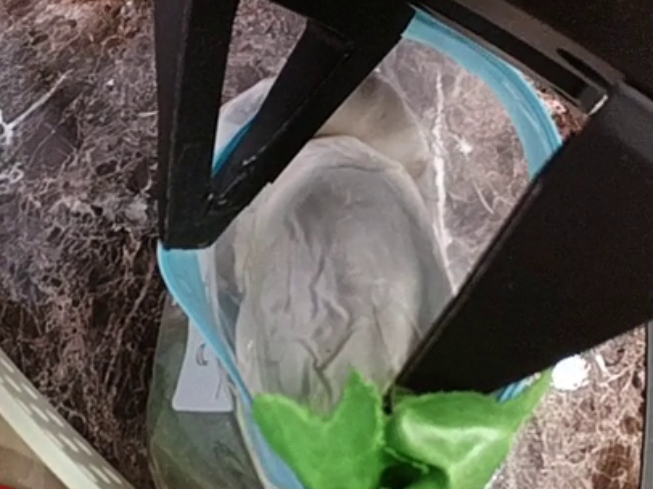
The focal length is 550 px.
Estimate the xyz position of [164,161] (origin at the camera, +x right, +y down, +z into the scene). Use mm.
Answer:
(-32, -17, 108)

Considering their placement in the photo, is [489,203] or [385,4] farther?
[489,203]

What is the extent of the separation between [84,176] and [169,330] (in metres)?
0.086

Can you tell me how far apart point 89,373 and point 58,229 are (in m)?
0.068

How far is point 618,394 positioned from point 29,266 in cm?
27.1

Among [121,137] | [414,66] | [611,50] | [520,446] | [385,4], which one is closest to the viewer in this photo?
[611,50]

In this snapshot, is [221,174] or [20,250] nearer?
[221,174]

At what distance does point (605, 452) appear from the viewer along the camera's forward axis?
0.210 metres

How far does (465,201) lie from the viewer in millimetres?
251

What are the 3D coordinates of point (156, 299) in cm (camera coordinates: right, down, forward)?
(-7.0, 2.2, 21.9)

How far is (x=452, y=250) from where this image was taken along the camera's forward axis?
0.242 metres

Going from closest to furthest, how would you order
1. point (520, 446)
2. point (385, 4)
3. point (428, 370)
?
1. point (428, 370)
2. point (385, 4)
3. point (520, 446)

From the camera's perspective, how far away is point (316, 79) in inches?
4.90

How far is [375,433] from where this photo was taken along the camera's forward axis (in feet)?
0.237

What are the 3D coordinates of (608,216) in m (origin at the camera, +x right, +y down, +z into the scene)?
(0.027, -0.003, 0.049)

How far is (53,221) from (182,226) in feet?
0.467

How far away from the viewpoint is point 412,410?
71 millimetres

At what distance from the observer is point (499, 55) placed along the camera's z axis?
0.337 ft

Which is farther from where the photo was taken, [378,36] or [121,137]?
[121,137]

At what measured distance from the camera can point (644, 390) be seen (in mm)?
223

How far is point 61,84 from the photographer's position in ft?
0.847

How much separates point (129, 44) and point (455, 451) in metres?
0.273

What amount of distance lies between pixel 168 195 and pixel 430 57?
0.215 meters
